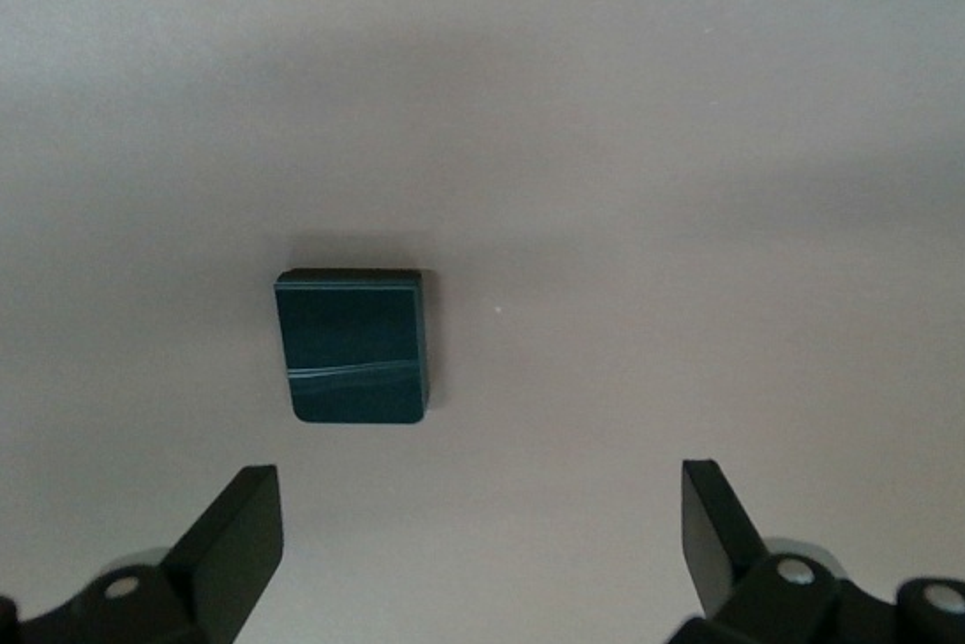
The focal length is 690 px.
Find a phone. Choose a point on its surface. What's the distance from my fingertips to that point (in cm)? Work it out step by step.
Where the fingertips would meet: pixel (481, 475), depth ≈ 16.4 cm
Phone: pixel (353, 344), depth ≈ 34.0 cm
Ahead = object depth − fingertip depth = 34.0 − 16.4 = 17.6 cm
Right of the fingertips ≈ -7.5 cm
Down from the fingertips ≈ -0.1 cm
Total distance = √(ahead² + right² + down²) = √(17.6² + (-7.5)² + (-0.1)²) = 19.1 cm
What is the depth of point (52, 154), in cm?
33.0
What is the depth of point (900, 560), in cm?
40.1
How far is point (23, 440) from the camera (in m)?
0.390
